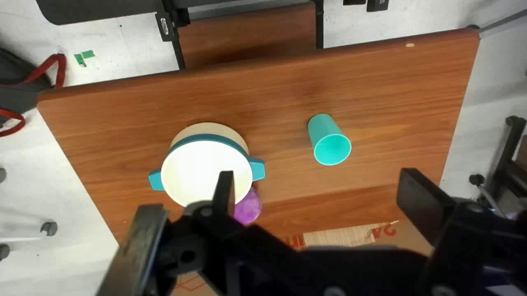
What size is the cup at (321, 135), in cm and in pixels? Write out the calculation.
Real size ~ 7.5 cm
Edges: (309, 120), (341, 161)
Size in pixels = sqrt((341 - 309)**2 + (161 - 120)**2) = 52 px
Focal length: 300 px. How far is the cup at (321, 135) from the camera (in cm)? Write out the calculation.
Distance = focal length * real size / size in pixels = 300 * 7.5 / 52 = 43.3 cm
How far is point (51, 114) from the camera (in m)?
0.41
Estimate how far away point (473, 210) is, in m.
0.12
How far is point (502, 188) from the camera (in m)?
1.50
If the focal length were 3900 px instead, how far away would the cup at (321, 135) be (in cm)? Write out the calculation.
Distance = focal length * real size / size in pixels = 3900 * 7.5 / 52 = 562.5 cm
